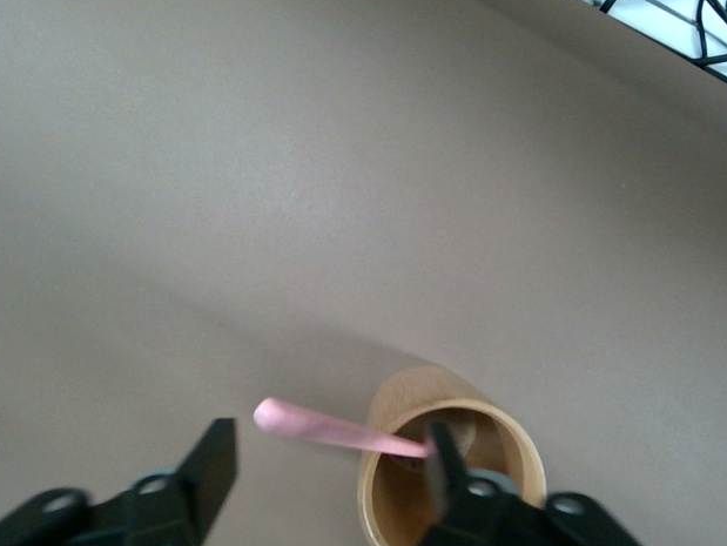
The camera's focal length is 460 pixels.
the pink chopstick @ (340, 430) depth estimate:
155 millimeters
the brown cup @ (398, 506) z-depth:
240 millimeters
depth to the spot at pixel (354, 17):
338 millimeters
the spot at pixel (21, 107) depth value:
342 millimeters
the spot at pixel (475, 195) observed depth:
325 millimeters
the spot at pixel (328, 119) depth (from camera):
333 millimeters
